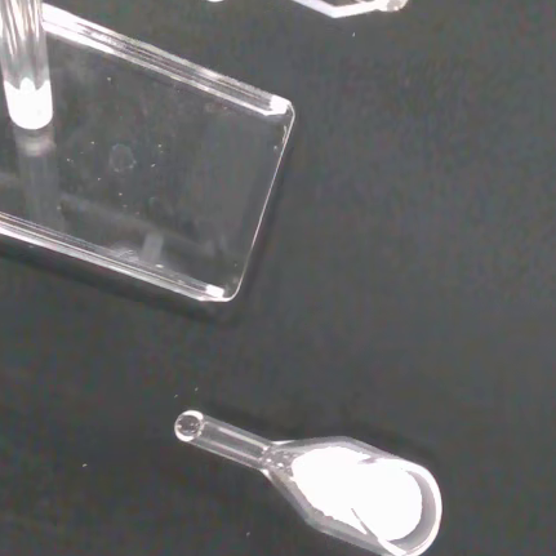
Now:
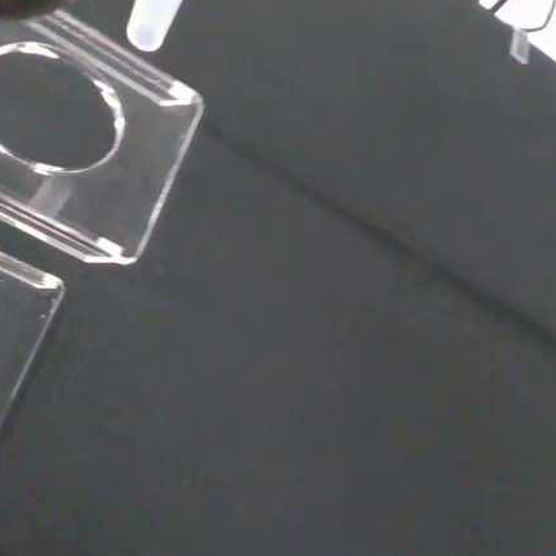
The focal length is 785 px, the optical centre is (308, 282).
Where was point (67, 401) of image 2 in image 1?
[316, 247]
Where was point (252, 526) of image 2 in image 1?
[553, 386]
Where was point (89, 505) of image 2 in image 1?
[356, 366]
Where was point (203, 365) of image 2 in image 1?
[472, 192]
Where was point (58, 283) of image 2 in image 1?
[287, 106]
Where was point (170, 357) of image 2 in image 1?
[431, 186]
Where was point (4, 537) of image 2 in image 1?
[266, 405]
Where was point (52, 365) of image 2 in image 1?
[294, 205]
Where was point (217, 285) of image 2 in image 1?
[480, 89]
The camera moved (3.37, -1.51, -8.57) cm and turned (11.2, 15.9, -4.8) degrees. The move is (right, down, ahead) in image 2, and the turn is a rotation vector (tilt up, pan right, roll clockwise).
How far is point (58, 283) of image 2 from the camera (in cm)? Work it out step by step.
Same point in image 1: (287, 106)
Lens distortion: small
Without the rotation = (287, 106) rotated by (-11.2, -15.9, 4.8) degrees = (73, 248)
Disparity in y = 248 - 283 = -35 px
Pixels from centre = 248 - 282 = -34 px
Depth = (focal length · move down - pixels from centre · move ahead) / disparity = (785 · (-1.51) - (-34) · (-8.57)) / (-35) = (-1185.35 - 291.38) / (-35) = -1476.73 / (-35) = 42.2 cm
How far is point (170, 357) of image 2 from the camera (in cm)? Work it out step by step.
Same point in image 1: (431, 186)
Lens distortion: small
Without the rotation = (431, 186) rotated by (-11.2, -15.9, 4.8) degrees = (212, 342)
Disparity in x = 212 - 170 = 42 px
Pixels from centre = 212 - 308 = -96 px
Depth = (focal length · move right - pixels from centre · move ahead) / disparity = (785 · 3.37 - (-96) · (-8.57)) / 42 = (2645.45 - 822.72) / 42 = 1822.73 / 42 = 43.4 cm
